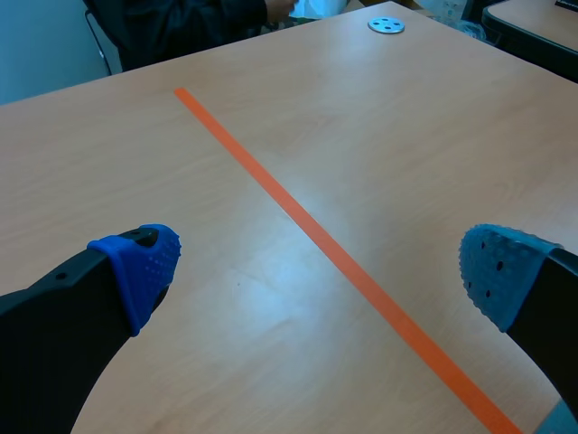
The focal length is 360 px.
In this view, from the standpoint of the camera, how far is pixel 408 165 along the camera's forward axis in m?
0.44

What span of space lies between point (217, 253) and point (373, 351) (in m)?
0.17

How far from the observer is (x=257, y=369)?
291 mm

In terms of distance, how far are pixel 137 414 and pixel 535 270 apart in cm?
28.9

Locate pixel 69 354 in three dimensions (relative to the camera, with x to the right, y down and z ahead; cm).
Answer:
(-4.6, 2.7, 7.3)

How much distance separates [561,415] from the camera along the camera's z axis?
0.909 ft

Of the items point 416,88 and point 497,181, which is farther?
point 416,88

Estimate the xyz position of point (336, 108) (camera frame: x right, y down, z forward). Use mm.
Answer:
(64, -167, 512)

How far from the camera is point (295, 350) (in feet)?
0.99

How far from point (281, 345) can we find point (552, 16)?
935 millimetres

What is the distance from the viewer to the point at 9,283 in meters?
0.33

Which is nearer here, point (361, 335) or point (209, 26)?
point (361, 335)

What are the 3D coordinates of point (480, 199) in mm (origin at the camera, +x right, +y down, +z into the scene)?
(220, -29, 413)

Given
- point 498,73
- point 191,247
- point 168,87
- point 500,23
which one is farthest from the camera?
point 500,23

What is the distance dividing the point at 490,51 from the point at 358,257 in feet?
1.74

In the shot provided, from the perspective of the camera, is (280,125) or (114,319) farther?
(280,125)

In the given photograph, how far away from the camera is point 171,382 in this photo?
0.28 metres

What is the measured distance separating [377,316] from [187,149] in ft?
0.99

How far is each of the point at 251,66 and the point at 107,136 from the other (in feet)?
0.82

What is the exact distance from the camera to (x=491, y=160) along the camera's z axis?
0.46 m

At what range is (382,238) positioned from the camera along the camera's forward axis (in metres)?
0.38

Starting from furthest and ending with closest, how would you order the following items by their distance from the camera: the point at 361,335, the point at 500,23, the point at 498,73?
the point at 500,23
the point at 498,73
the point at 361,335

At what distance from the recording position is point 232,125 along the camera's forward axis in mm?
480
